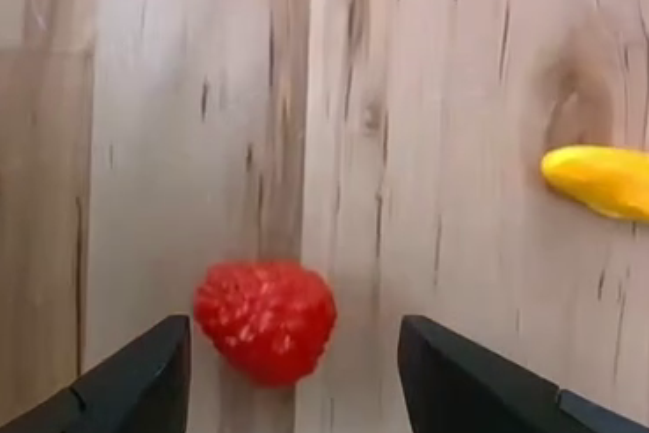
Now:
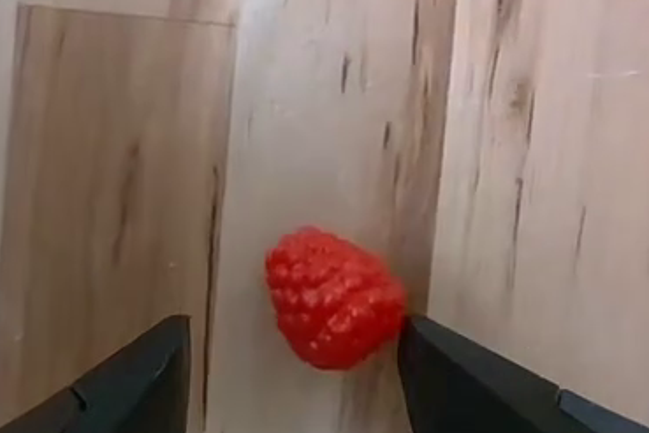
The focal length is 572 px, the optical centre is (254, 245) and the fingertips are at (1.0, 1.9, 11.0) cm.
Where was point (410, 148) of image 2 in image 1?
[273, 170]
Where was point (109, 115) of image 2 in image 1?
out of view
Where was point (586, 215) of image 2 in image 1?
[442, 229]
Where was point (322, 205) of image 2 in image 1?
[190, 231]
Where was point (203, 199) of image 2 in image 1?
[67, 232]
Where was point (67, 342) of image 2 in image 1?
out of view
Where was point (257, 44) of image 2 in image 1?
[115, 75]
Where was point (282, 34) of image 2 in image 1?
[140, 64]
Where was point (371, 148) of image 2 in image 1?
[234, 172]
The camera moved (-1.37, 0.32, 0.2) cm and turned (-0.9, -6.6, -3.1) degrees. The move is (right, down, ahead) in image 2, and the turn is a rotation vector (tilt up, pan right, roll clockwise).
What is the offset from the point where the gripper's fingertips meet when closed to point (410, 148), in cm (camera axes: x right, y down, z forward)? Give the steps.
In image 1: (273, 170)
Lens distortion: small
With the camera's turn undone = (273, 170) rotated by (0.9, 6.6, 3.1) degrees = (344, 163)
Shift in x = 344 - 410 = -66 px
Pixels from centre = 344 - 254 = 90 px
Depth = (focal length · move right - pixels from centre · move ahead) / shift = (572 · (-1.37) - 90 · 0.2) / (-66) = (-783.64 - 18) / (-66) = -801.64 / (-66) = 12.1 cm
Right of the camera = (x - centre x) · depth / focal length = (410 - 254) · 12.1 / 572 = 3.3 cm
Down from the camera = (y - centre y) · depth / focal length = (148 - 245) · 12.1 / 572 = -2.1 cm
Offset = (right, down, depth) - fingertips = (3.3, -2.1, 12.1) - (1.0, 1.9, 11.0) = (2.3, -4.0, 1.1) cm
Between the fingers? no
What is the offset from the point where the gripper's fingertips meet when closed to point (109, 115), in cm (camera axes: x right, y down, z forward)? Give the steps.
In image 1: out of view, so can't triangulate
Estimated depth ≈ 11.6 cm
Right of the camera = (x - centre x) · depth / focal length = (109 - 254) · 11.6 / 572 = -2.9 cm
Down from the camera = (y - centre y) · depth / focal length = (115 - 245) · 11.6 / 572 = -2.6 cm
Offset = (right, down, depth) - fingertips = (-2.9, -2.6, 11.6) - (1.0, 1.9, 11.0) = (-3.9, -4.5, 0.6) cm
Between the fingers? no
